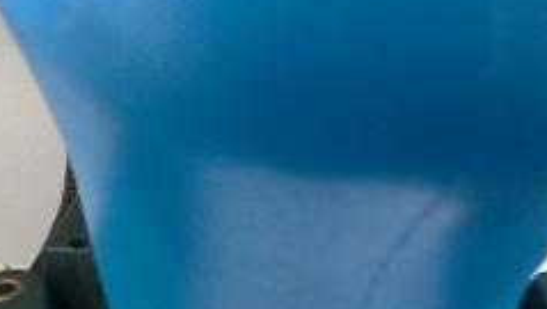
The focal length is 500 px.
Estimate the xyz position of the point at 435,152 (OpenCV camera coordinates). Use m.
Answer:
(0.013, 0.000, 0.042)

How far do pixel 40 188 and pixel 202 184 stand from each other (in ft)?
2.029

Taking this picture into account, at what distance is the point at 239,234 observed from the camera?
0.048 metres

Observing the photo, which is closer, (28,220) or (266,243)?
(266,243)

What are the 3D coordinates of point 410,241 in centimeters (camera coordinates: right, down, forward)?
(1.3, 0.8, 4.9)

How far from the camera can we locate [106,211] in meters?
0.053

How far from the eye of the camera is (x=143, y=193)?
0.154 ft

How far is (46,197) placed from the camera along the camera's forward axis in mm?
583

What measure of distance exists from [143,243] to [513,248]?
38 mm

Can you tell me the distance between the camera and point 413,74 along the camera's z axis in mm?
37

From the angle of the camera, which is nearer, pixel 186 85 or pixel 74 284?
pixel 186 85

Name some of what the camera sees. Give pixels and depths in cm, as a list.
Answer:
- blue bottle (323, 127): 4.0 cm

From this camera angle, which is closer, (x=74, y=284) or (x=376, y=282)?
(x=376, y=282)

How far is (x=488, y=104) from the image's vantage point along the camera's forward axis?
0.129 feet

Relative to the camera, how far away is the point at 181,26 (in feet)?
0.117

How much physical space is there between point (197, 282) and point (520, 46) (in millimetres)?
37

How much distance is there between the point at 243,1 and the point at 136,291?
0.040 m

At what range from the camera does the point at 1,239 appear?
1.765 feet
